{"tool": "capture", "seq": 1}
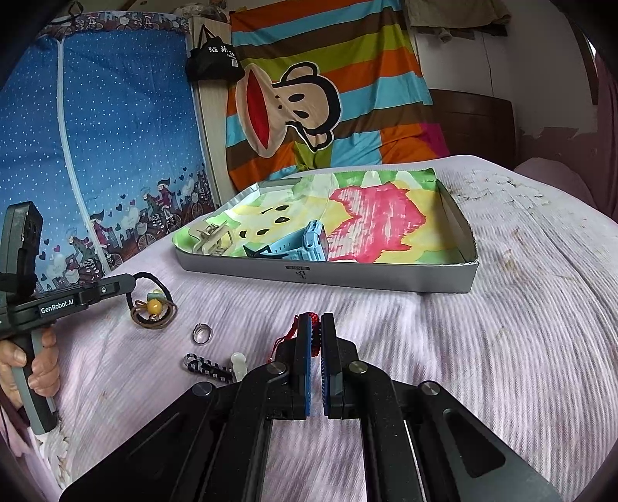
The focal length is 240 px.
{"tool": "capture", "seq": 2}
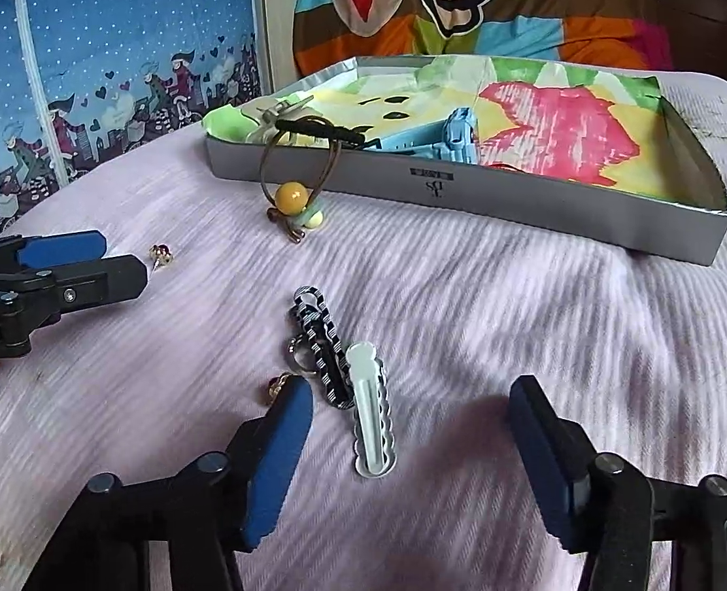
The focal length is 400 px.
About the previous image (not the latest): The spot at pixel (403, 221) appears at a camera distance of 30.6 centimeters.
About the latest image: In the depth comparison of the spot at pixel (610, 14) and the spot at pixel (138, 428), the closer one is the spot at pixel (138, 428).
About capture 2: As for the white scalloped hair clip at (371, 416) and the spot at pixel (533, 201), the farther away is the spot at pixel (533, 201).
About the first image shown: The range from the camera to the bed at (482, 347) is 12.0 centimeters.
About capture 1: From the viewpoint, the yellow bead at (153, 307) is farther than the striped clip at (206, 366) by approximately 4.0 centimeters.
